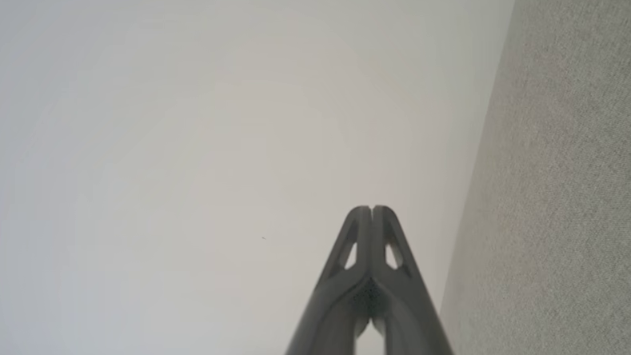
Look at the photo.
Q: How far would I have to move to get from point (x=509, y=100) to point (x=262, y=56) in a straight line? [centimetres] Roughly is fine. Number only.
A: 36
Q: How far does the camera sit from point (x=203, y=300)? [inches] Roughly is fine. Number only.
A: 33
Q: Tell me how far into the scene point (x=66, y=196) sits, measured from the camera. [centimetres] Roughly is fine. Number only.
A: 71
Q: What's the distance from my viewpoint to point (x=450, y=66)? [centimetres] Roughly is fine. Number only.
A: 56
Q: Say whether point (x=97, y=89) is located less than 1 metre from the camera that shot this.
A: Yes
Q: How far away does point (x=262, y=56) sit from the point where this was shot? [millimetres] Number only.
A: 562
